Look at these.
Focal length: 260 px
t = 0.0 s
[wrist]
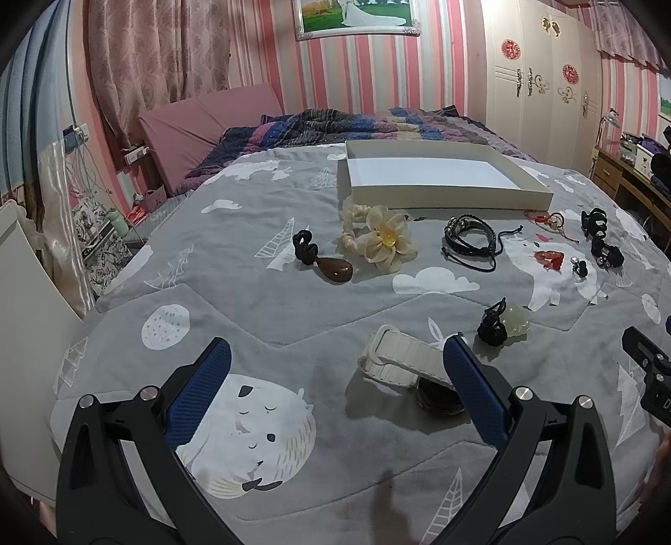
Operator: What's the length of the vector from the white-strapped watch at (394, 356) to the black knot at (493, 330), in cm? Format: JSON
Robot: {"value_cm": 8.8}
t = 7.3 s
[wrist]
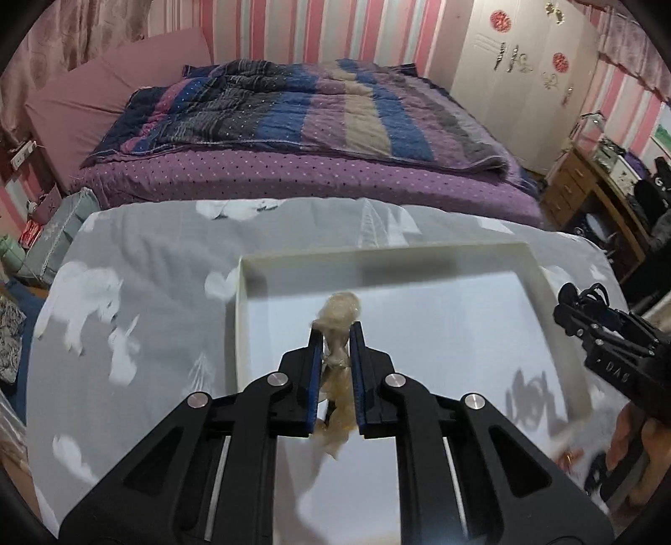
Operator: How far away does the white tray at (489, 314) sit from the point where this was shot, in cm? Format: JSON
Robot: {"value_cm": 23.5}
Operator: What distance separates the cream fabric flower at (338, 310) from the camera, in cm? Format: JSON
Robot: {"value_cm": 12.3}
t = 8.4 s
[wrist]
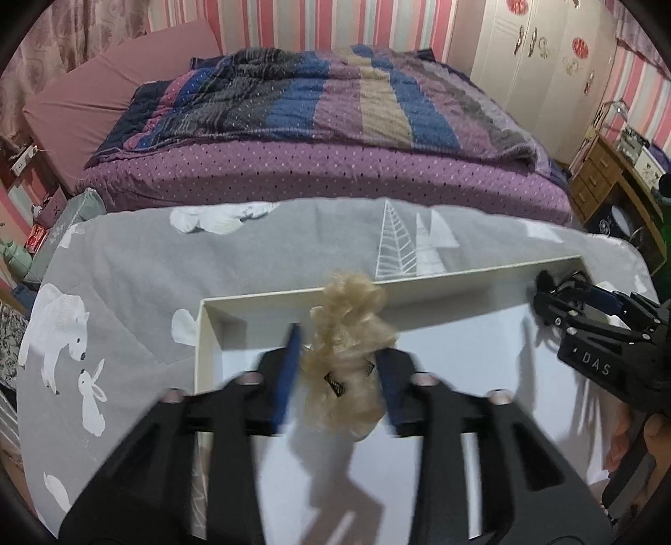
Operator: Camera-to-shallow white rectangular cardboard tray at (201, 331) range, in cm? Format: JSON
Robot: {"value_cm": 12.5}
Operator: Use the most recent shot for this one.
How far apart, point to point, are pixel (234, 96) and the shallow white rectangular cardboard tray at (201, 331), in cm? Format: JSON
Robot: {"value_cm": 117.5}
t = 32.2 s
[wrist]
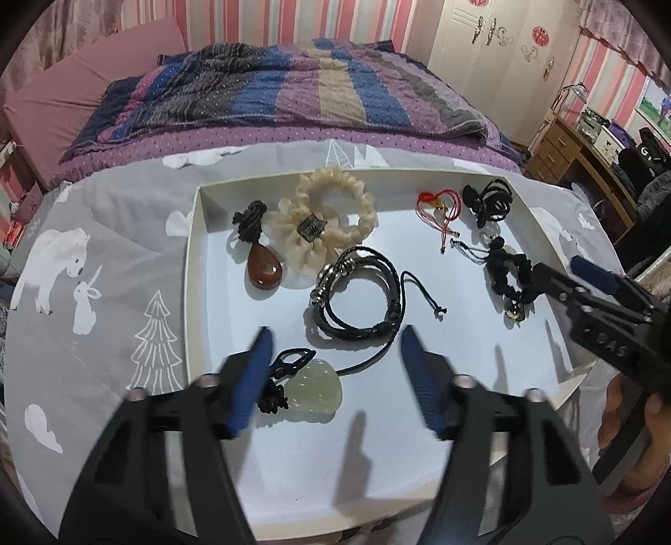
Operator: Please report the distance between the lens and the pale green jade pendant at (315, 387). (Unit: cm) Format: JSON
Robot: {"value_cm": 13.7}
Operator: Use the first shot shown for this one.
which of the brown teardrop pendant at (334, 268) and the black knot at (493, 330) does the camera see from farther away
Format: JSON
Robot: {"value": "brown teardrop pendant"}
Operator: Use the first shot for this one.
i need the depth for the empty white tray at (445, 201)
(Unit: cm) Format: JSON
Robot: {"value_cm": 31.3}
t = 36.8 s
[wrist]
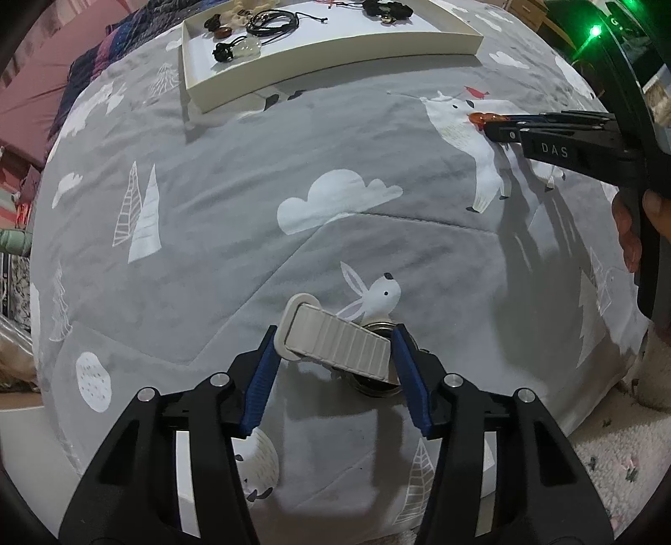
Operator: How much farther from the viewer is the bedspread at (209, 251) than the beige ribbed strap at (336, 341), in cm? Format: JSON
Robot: {"value_cm": 5.3}
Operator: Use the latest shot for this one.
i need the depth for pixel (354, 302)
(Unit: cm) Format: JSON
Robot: {"value_cm": 14.8}
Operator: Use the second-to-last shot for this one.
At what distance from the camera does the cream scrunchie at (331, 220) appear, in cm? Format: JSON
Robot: {"value_cm": 19.1}
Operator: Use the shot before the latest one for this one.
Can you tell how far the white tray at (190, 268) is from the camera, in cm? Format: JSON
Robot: {"value_cm": 14.6}
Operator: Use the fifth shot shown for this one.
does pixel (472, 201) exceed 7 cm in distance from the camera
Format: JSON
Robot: {"value": true}
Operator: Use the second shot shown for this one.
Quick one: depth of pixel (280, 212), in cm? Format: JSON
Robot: {"value_cm": 27.6}
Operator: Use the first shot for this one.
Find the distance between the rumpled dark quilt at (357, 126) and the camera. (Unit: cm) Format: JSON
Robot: {"value_cm": 159.7}
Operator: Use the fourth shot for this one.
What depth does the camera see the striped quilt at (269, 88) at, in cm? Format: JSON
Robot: {"value_cm": 86.3}
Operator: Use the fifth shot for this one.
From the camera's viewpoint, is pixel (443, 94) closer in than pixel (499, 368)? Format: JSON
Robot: {"value": false}
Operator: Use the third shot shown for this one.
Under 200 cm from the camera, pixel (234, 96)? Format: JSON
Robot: {"value": true}
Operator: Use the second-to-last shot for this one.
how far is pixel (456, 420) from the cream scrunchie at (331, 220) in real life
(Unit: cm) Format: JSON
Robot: {"value_cm": 15.8}
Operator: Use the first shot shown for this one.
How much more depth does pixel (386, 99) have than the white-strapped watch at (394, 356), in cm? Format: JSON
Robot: {"value_cm": 229.7}
